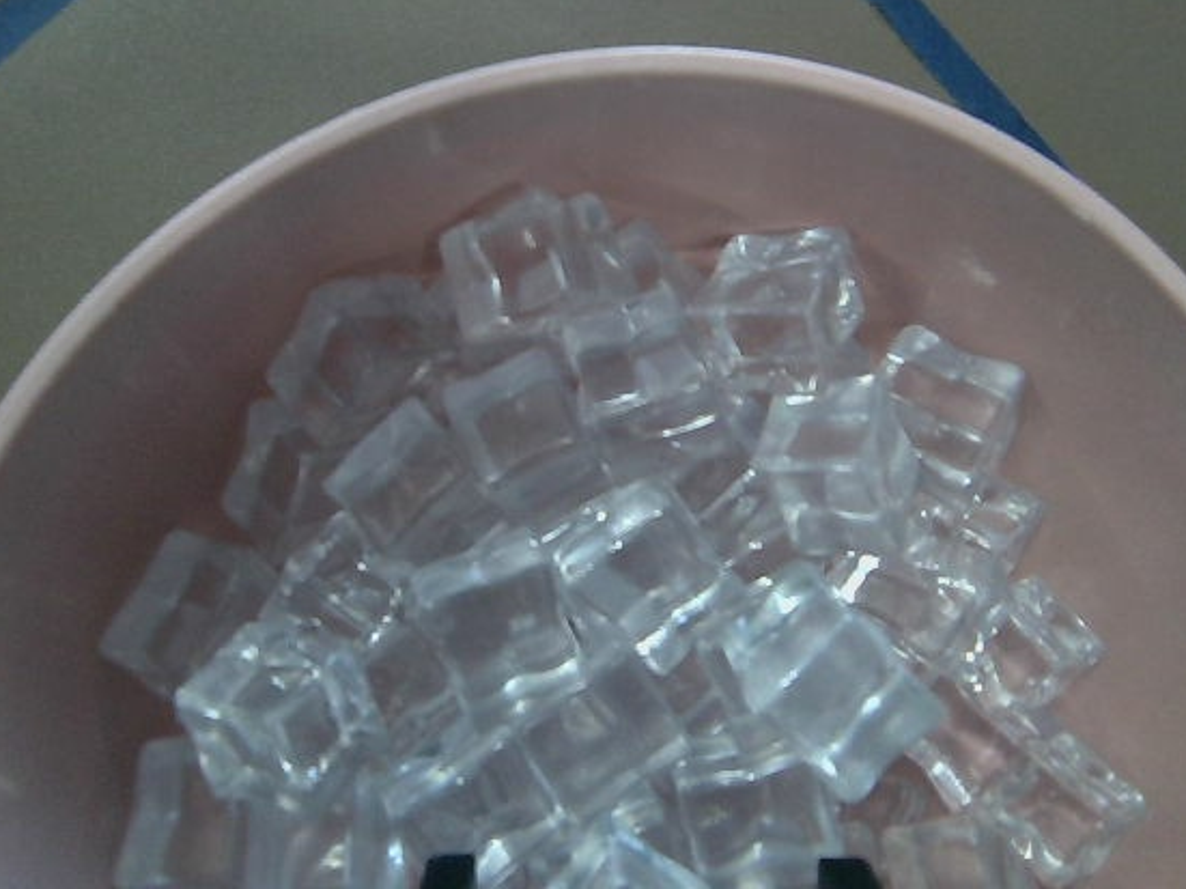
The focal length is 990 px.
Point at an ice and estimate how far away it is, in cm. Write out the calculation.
Position in the image: (203, 586)
Edges: (144, 678), (230, 544)
Apparent span = √((230 - 144)² + (678 - 544)²) = 159 px
Real span ≈ 2.6 cm
Distance = focal length × real span / apparent span = 990 × 2.6 / 159 = 16.2 cm
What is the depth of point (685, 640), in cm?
17.2
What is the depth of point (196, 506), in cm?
17.8
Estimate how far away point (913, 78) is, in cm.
23.5
